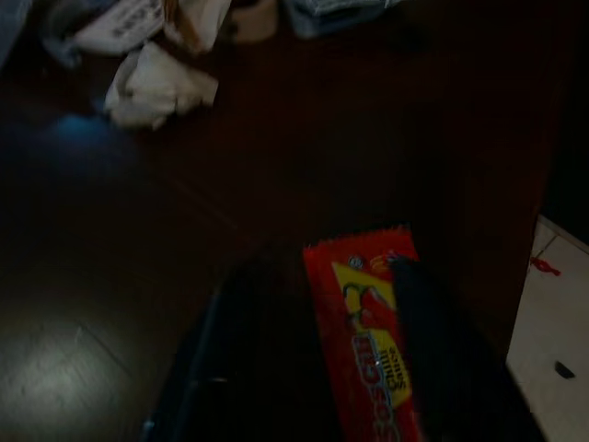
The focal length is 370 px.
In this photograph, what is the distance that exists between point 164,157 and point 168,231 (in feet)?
0.123

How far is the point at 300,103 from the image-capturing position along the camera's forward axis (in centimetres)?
16.3

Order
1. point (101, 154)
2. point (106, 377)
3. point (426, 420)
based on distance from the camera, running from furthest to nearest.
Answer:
point (101, 154)
point (106, 377)
point (426, 420)

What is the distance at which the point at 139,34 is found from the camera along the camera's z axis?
199 mm

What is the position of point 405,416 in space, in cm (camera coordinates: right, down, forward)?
(2.6, 4.7, 8.7)

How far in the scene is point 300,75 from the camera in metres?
0.173

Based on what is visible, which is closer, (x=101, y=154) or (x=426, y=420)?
(x=426, y=420)

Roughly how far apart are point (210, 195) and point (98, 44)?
0.129 m

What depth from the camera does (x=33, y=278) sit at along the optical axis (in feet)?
0.426

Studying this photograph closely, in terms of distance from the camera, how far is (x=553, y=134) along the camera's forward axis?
5.52 inches

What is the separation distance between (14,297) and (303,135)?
11.9cm

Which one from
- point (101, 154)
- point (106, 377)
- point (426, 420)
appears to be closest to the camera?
point (426, 420)

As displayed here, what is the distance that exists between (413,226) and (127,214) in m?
0.103

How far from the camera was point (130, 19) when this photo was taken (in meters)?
0.210

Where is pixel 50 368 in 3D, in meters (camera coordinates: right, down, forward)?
(-0.074, 0.047, 0.113)

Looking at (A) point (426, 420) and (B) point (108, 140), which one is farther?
(B) point (108, 140)

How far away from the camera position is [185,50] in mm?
189

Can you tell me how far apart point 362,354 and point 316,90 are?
11.6 cm

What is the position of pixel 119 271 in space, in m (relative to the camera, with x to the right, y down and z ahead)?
(-0.059, 0.019, 0.127)

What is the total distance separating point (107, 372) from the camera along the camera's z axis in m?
0.110

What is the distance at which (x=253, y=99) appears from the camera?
166mm
